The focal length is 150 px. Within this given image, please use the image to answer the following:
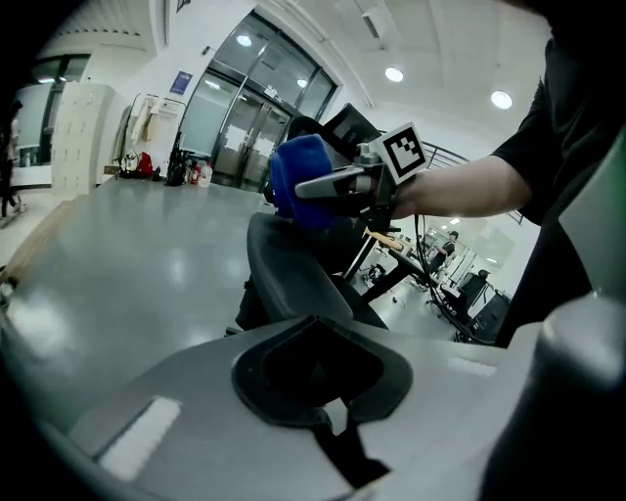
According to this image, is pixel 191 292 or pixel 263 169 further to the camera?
pixel 263 169

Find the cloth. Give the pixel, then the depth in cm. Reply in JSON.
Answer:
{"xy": [297, 178], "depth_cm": 19.6}

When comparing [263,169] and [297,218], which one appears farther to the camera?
[263,169]

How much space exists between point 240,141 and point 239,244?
3.07 meters

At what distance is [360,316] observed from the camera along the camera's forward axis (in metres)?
0.54

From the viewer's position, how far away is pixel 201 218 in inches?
67.76

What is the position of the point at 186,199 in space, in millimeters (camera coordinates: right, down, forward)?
(-2154, -782, 1931)

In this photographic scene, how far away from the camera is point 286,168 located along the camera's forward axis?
0.19 metres

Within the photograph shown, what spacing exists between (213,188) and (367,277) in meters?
3.71

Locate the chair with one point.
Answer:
(285,280)

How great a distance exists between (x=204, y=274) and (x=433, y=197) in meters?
1.48

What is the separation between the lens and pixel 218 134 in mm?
2541

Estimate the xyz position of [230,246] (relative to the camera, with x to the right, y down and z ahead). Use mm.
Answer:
(-978, 0, 1551)

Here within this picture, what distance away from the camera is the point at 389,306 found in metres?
1.88

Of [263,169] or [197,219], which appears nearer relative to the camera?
[197,219]

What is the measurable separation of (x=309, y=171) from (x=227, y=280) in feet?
4.23

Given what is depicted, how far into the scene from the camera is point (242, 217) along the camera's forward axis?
227.0cm

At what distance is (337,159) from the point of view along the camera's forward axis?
1.637 ft

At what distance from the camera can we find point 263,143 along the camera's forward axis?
11.211 ft
